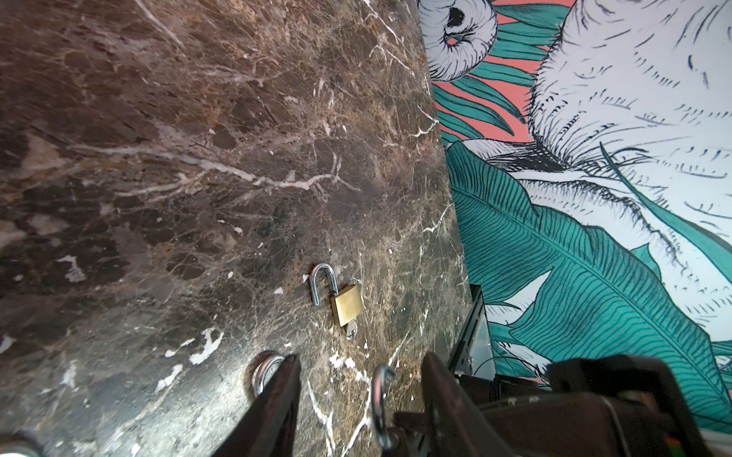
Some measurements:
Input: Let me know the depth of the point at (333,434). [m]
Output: roughly 0.229 m
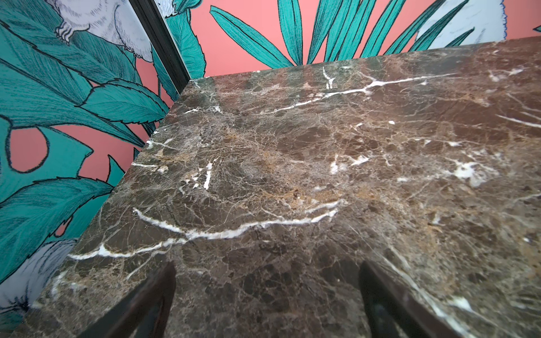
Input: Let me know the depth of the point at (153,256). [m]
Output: roughly 0.184 m
